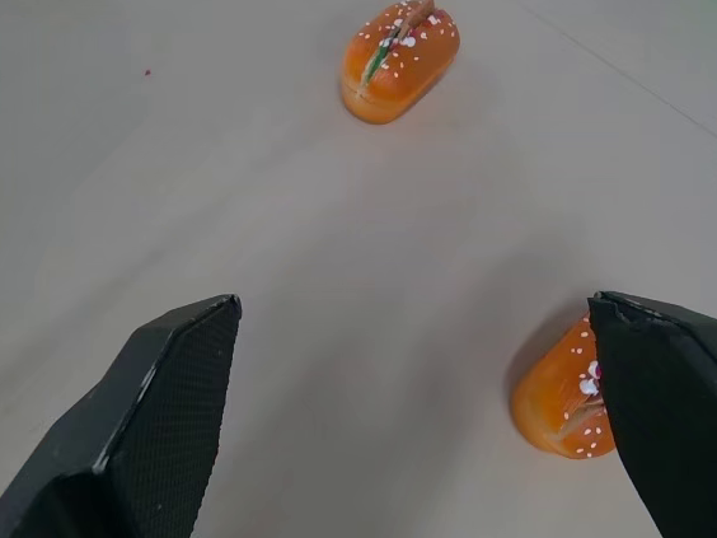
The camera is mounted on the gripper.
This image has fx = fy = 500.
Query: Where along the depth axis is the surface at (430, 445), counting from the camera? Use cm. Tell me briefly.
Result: That's 17.8 cm.
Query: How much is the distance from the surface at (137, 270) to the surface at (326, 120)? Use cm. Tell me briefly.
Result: Somewhere around 11.9 cm.
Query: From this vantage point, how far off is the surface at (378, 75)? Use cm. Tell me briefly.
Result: Depth: 23.4 cm.
